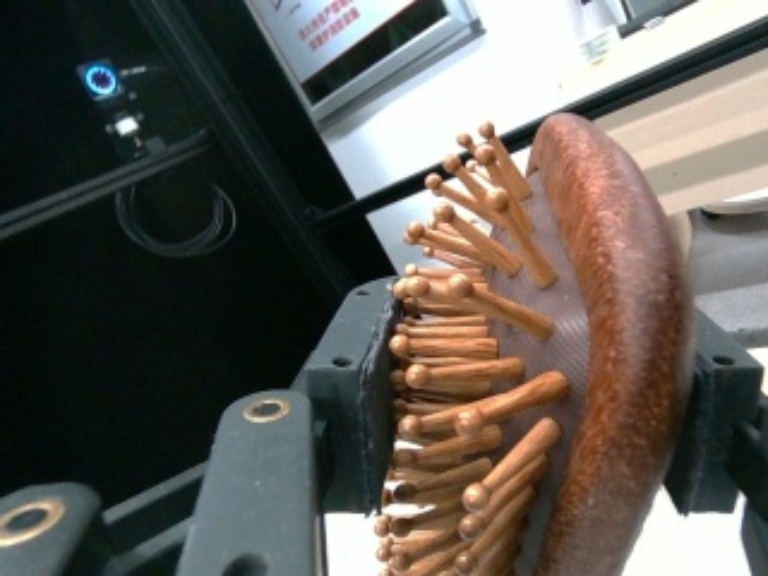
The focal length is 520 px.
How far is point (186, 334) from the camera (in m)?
1.284
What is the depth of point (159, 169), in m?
1.231
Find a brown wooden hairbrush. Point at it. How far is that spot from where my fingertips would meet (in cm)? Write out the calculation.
Where the fingertips would meet: pixel (507, 328), depth ≈ 11.2 cm
Brown wooden hairbrush: pixel (541, 406), depth ≈ 8.1 cm
Ahead = object depth − fingertip depth = 8.1 − 11.2 = -3.1 cm
Right of the fingertips ≈ 0.3 cm
Down from the fingertips ≈ 1.0 cm
Distance = √(ahead² + right² + down²) = √((-3.1)² + 0.3² + 1.0²) = 3.3 cm
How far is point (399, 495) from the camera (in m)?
0.088
